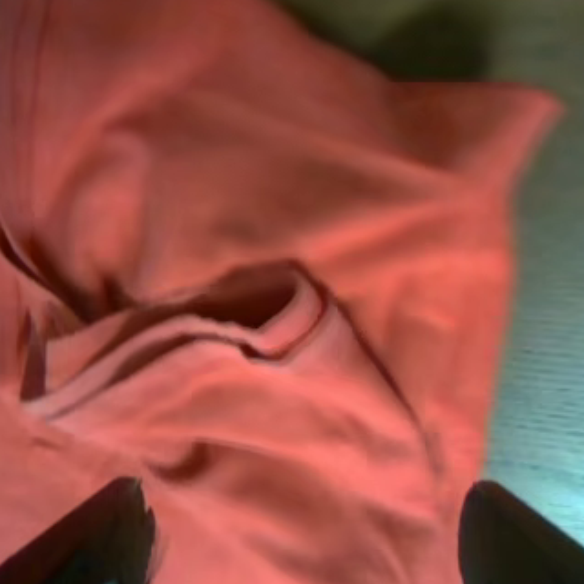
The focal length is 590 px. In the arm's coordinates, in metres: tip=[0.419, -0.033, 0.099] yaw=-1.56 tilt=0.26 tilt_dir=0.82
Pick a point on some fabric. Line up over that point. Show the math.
Fabric: pixel (156, 281)
Spot straight below the gripper: (363, 328)
Gap right in the image: about -0.065 m
Gap up in the image: about 0.014 m
Image right, in the arm's axes = (cos(yaw), sin(yaw)) = (cos(-1.56), sin(-1.56)) = (0.011, -1.000)
Image up, in the arm's axes = (-sin(yaw), cos(yaw)) = (1.000, 0.011)
Move = gap right * image right + gap up * image up = -0.065 * (0.011, -1.000) + 0.014 * (1.000, 0.011) = (0.013, 0.065) m
Target = tip + move = (0.419, -0.033) + (0.013, 0.065) = (0.432, 0.032) m
Length of the move = sqrt(0.013^2 + 0.065^2) = 0.066 m
Lined up already (within 0.02 m)? 0.066 >= 0.02, so no
